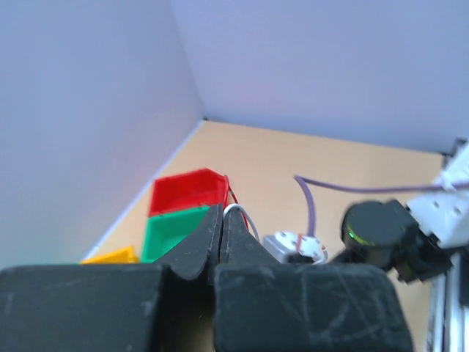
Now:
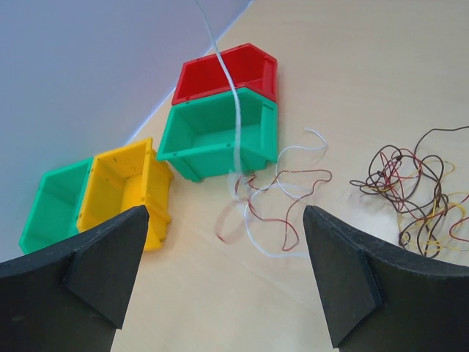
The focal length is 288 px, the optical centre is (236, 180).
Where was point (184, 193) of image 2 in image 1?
hidden
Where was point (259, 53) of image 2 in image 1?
[213, 176]
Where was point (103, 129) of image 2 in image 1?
[81, 233]
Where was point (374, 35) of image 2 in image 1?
[292, 164]
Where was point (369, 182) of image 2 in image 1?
hidden
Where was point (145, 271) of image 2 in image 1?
out of view
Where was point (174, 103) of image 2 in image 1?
[149, 215]
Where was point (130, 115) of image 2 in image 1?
[104, 219]
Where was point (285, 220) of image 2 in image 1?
hidden
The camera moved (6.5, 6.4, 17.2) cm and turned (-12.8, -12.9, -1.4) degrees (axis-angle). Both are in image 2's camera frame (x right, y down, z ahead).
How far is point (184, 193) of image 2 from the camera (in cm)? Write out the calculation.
Same point in image 1: hidden, so can't triangulate
Depth by eye ≈ 49.6 cm
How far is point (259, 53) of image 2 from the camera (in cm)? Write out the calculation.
Same point in image 1: (213, 176)
Lens distortion: small
With the camera's turn undone = (213, 176) rotated by (12.8, 12.9, 1.4) degrees = (280, 110)
Disparity in y = 110 − 53 = 57 px
Pixels from centre = 110 − 180 = -70 px
Depth = (focal length × move down − pixels from centre × move ahead) ÷ disparity = (288 × 6.4 − (-70) × 17.2) ÷ 57 = (1843.2 − (-1204)) ÷ 57 = 3047.2 ÷ 57 = 53.5 cm
